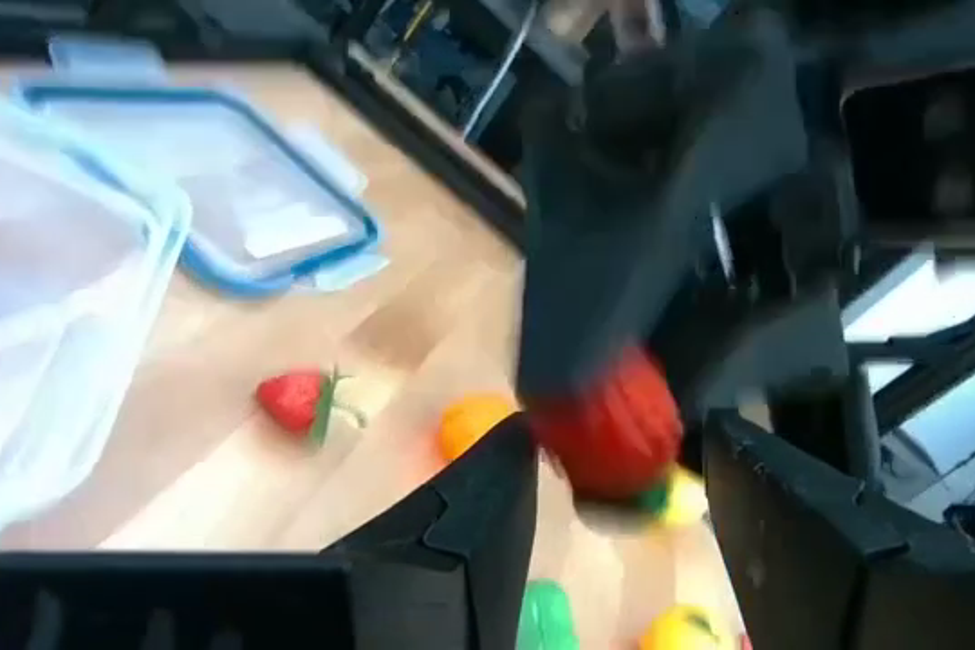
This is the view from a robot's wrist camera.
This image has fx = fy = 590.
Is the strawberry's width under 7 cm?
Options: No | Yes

Yes

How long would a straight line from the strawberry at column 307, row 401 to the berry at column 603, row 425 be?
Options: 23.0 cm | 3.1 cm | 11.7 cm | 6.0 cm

23.0 cm

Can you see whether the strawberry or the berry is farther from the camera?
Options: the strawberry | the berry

the strawberry

